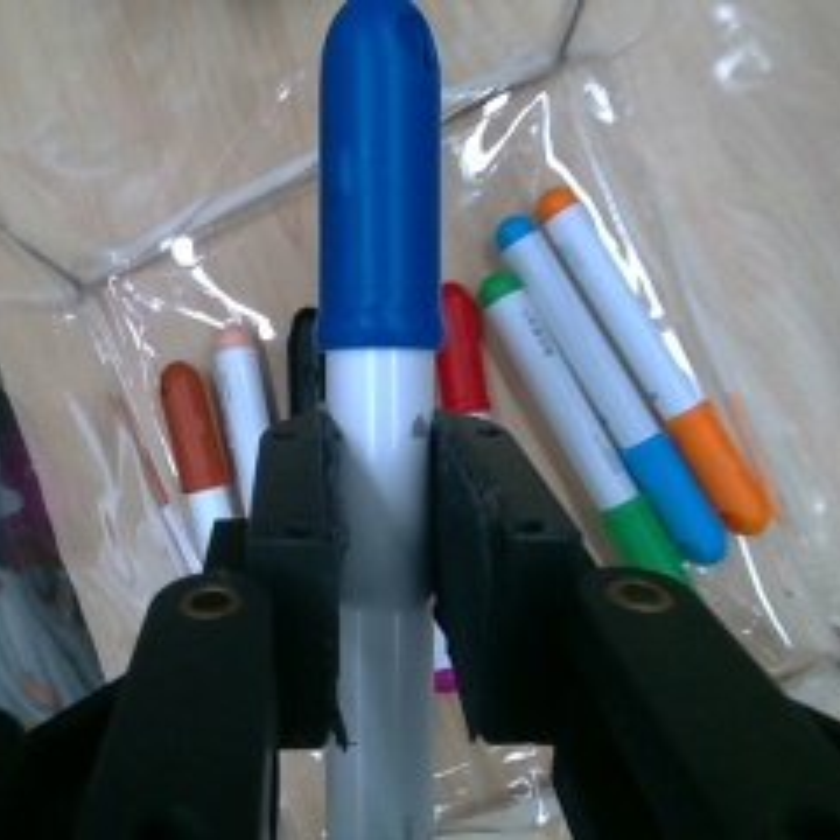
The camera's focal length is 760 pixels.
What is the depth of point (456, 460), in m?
0.09
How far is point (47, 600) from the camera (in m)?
0.29
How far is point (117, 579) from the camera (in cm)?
27.9
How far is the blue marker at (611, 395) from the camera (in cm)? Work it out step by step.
Physical size ≈ 13.3 cm
Edge pixels: (505, 225), (717, 563)
Size in pixels = √((717 - 505)² + (563 - 225)²) = 399 px
Depth = focal length × physical size / size in pixels = 760 × 13.3 / 399 = 25.3 cm
